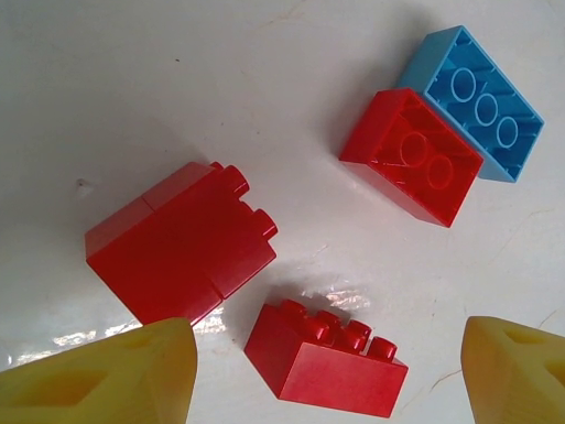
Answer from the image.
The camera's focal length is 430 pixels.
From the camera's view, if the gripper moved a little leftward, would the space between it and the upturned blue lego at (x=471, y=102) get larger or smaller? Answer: larger
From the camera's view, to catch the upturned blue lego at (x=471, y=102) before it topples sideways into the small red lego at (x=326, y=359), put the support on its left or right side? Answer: left
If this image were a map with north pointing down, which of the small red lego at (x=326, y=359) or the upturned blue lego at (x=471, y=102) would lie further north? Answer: the small red lego
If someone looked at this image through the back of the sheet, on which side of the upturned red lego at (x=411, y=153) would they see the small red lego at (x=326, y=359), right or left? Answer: right
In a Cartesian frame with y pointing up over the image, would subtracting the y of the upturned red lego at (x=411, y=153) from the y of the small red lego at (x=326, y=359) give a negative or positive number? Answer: negative
